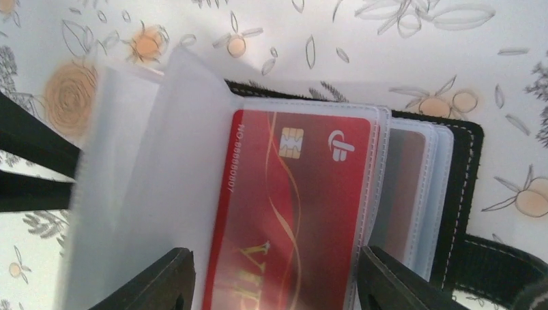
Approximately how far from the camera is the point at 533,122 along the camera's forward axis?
0.346 feet

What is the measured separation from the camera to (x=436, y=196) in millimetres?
103

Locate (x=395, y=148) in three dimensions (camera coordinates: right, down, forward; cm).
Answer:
(4.3, -0.2, 10.5)

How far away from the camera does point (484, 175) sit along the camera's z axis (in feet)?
0.36

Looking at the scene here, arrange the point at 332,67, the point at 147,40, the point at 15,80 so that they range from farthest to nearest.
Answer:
the point at 15,80
the point at 147,40
the point at 332,67

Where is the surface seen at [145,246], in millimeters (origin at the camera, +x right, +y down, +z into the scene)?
(-42, 30, 94)

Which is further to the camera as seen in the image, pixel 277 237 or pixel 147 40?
pixel 147 40

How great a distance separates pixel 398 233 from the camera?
10.2 centimetres

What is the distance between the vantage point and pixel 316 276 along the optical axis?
97 millimetres

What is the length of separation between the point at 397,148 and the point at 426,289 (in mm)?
53

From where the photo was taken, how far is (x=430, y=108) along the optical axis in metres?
0.11

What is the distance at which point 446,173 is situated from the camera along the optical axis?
0.10 meters

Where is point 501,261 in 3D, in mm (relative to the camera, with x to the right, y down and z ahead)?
(83, 39, 106)

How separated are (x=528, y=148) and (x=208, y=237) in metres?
0.12

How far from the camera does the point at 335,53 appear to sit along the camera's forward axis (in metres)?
0.12

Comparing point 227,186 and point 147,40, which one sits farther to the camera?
point 147,40

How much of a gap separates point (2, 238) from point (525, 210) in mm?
260

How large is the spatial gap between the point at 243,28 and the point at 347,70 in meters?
0.05

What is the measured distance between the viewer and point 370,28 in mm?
121

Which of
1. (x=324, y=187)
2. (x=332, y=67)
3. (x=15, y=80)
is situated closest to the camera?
(x=324, y=187)

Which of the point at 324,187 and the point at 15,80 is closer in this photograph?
the point at 324,187

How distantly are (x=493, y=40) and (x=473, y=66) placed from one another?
11mm

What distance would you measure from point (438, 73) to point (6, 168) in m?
0.23
